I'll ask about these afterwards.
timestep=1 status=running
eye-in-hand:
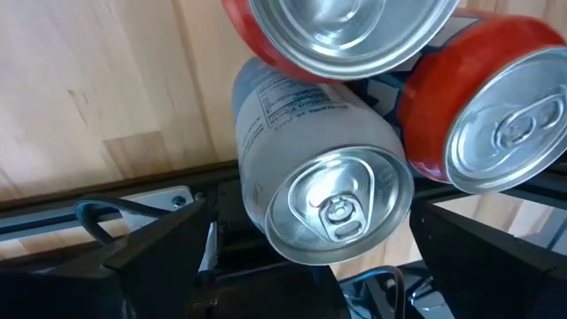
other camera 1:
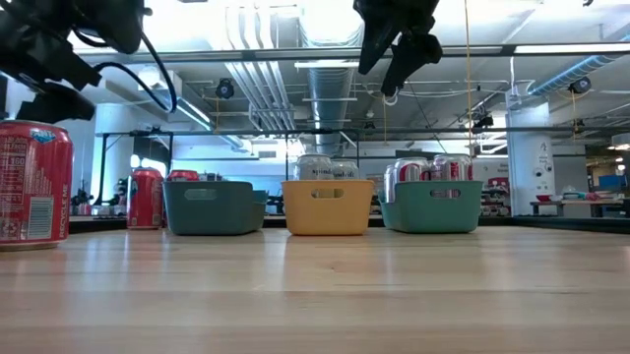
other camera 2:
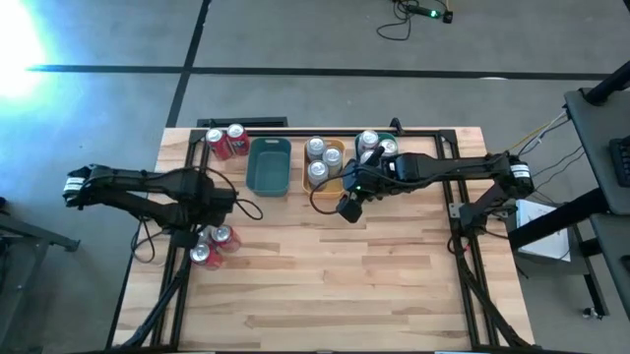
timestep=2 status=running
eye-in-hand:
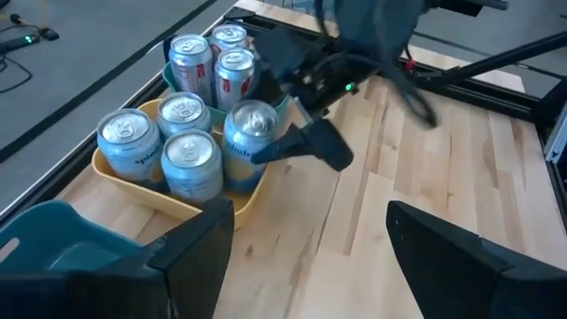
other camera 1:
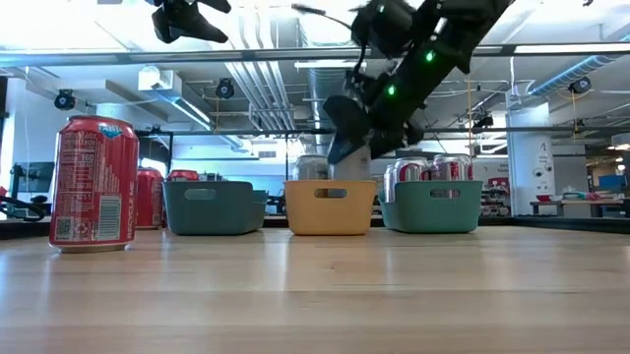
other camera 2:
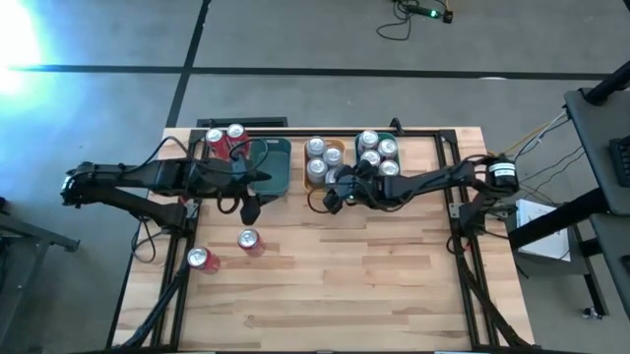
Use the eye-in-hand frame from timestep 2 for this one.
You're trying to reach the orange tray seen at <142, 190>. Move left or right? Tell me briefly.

Left, judging by the image.

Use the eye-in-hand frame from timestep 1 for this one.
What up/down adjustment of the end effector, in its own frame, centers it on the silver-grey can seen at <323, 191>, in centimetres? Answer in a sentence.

Shift 1.4 cm up to line up.

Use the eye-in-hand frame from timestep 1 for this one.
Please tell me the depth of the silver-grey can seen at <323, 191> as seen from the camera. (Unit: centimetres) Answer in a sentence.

Its depth is about 9.3 cm.

